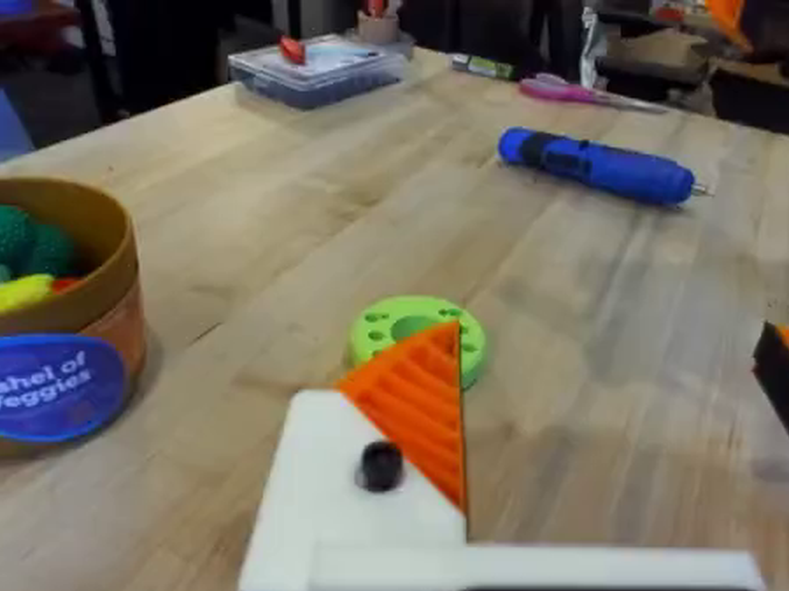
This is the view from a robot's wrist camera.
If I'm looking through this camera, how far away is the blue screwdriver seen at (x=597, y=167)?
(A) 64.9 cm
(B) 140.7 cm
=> A
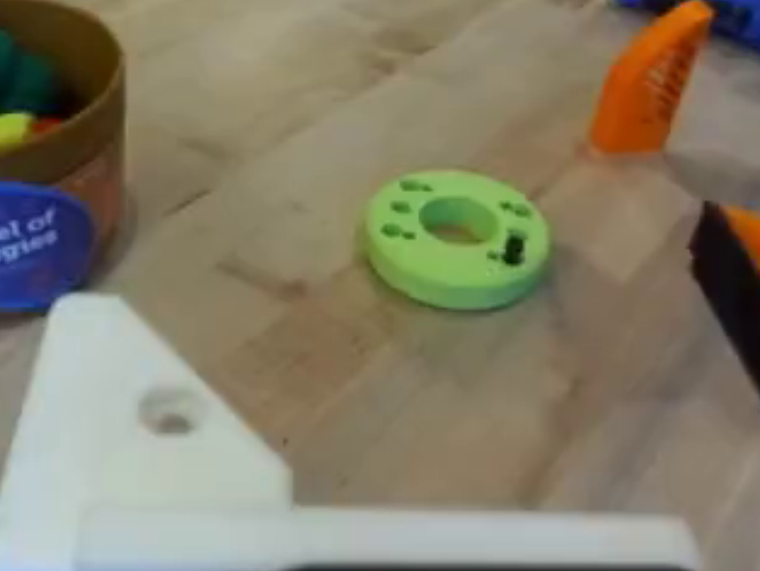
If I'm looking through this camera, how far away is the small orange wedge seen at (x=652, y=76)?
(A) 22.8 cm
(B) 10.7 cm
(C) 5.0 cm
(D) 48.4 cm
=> D
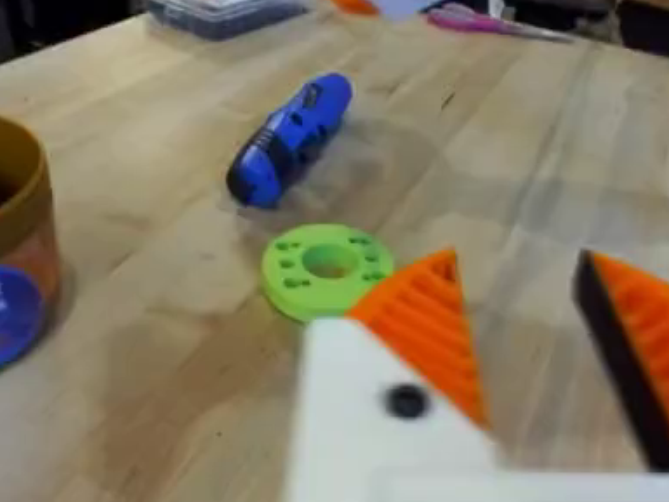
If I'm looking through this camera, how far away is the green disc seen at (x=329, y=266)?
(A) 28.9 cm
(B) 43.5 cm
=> B
